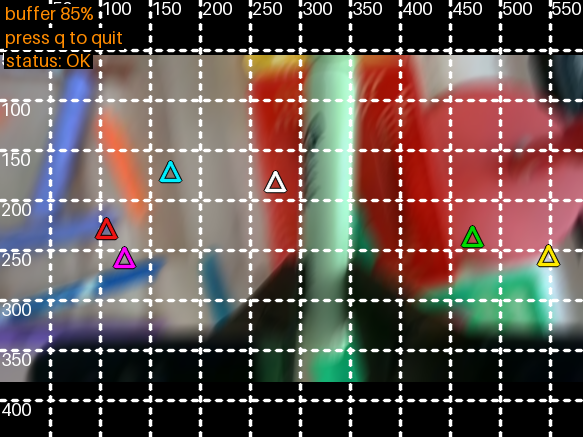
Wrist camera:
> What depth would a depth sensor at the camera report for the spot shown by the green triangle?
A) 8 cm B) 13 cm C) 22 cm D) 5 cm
C) 22 cm
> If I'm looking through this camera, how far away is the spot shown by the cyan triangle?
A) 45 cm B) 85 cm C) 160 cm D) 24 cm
D) 24 cm
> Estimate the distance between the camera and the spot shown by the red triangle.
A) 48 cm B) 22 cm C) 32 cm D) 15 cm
B) 22 cm
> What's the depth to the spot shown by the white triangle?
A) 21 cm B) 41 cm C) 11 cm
A) 21 cm
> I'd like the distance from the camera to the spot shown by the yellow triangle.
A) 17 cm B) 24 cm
B) 24 cm
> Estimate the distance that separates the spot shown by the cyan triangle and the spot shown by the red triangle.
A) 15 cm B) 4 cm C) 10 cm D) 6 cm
D) 6 cm
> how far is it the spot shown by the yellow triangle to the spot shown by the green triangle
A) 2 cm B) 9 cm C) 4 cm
B) 9 cm
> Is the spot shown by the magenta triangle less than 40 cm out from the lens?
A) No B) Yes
B) Yes
